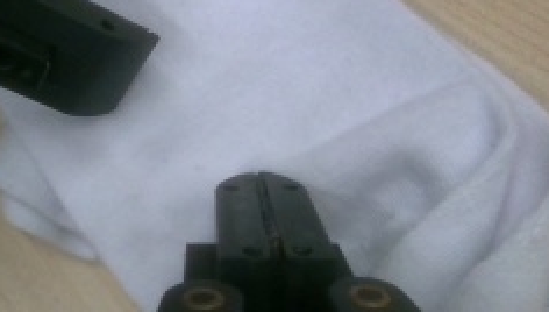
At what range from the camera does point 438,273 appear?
0.250 ft

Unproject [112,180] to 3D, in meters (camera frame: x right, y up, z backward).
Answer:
(-0.033, -0.005, -0.101)

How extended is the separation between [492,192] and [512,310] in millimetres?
21

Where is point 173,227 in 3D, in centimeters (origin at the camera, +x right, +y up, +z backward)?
(-2.0, -1.4, -9.5)

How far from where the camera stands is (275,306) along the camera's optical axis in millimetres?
70

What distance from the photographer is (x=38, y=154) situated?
115 mm

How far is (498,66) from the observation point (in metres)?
0.12

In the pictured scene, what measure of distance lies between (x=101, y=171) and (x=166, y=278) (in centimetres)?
2.7

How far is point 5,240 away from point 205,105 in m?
0.07

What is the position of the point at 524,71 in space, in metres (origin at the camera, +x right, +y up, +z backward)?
(0.054, 0.018, -0.120)

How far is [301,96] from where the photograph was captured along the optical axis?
0.339ft

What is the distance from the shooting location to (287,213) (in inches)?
3.16

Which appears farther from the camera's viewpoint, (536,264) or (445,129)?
(445,129)

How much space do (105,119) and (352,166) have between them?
0.179ft

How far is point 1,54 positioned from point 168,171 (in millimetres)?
39

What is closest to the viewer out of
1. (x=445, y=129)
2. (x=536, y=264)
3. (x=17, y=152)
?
(x=536, y=264)

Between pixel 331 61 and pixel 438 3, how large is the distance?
3.7cm

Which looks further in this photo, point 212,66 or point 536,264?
point 212,66

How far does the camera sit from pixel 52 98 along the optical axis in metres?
0.09

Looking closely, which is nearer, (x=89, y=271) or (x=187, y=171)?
(x=187, y=171)

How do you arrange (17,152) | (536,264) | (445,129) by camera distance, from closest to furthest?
1. (536,264)
2. (445,129)
3. (17,152)

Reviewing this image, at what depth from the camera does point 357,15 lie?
109 mm

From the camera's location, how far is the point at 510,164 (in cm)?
9.2
